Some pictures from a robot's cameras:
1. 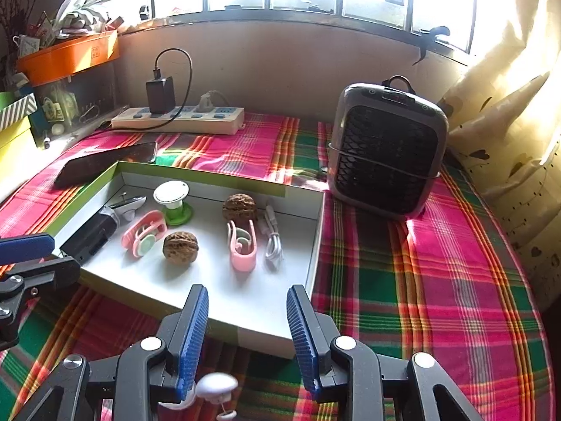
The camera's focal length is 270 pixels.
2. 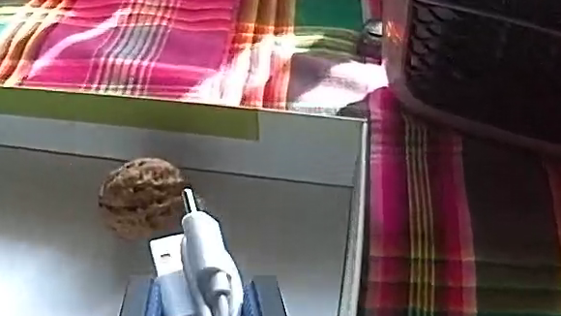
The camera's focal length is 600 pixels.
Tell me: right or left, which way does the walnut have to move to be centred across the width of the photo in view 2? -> right
